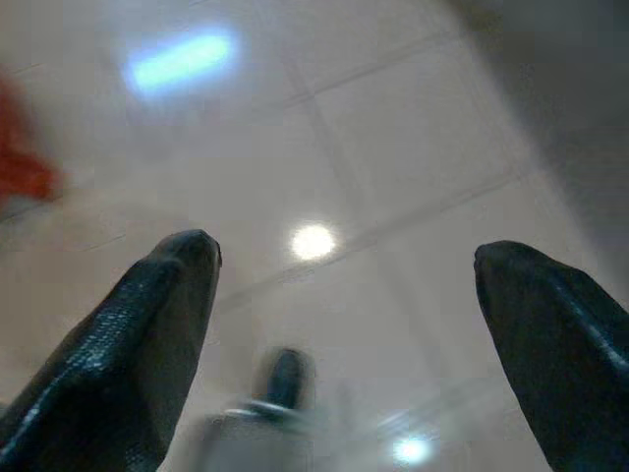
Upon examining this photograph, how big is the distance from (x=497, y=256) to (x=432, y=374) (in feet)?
1.961

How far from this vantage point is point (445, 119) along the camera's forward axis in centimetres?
75.0

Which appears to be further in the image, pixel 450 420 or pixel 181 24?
pixel 181 24

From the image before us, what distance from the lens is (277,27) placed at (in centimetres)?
77.3

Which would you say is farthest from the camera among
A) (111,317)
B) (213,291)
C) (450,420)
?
(450,420)

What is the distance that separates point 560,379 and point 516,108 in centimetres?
83.7

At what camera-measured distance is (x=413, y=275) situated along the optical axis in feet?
2.159

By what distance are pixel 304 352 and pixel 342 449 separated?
0.507 ft

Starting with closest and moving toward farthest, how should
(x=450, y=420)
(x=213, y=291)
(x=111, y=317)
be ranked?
(x=111, y=317)
(x=213, y=291)
(x=450, y=420)

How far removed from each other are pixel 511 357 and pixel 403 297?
581mm

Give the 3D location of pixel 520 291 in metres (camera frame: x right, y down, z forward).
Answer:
(0.042, 0.012, 0.080)

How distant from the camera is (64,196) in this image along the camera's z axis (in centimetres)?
77.1

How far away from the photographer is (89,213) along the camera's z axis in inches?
29.96

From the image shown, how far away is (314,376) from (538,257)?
589 millimetres

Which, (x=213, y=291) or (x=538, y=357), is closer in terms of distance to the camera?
(x=538, y=357)

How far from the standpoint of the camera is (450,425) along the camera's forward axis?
61.2 centimetres

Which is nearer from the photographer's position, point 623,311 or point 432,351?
point 623,311

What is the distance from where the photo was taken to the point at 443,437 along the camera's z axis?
609 millimetres

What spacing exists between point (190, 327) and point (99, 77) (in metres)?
0.884

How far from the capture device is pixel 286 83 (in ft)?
2.447

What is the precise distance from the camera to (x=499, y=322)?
0.090 meters

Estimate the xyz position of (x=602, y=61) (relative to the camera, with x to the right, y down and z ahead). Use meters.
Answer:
(0.593, -0.350, 0.817)

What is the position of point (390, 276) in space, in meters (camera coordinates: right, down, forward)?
(0.125, 0.075, 0.658)
